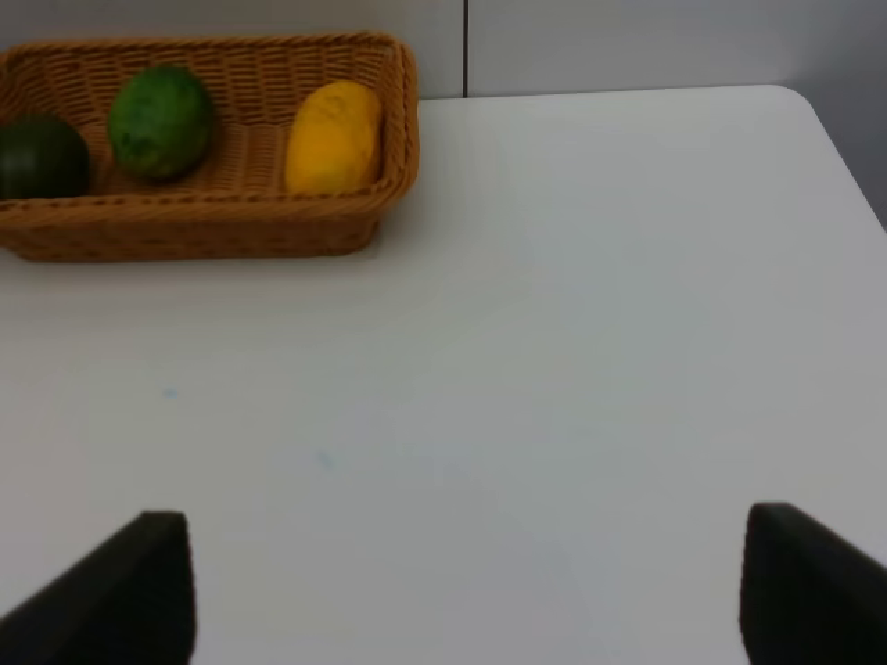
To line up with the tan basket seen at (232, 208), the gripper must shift left.
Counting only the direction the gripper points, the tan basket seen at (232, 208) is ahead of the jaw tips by 36.5 centimeters.
